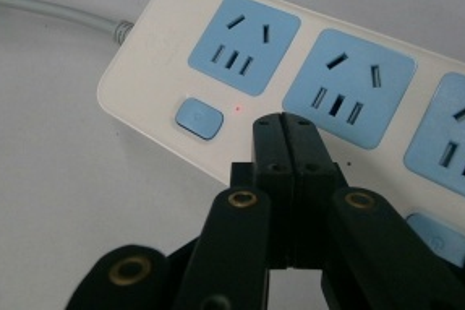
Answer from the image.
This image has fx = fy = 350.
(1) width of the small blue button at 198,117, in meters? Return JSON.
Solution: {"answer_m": 0.01}
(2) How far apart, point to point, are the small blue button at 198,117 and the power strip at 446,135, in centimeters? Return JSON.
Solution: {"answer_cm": 8}
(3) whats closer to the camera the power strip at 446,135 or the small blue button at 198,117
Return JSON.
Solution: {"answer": "power strip"}
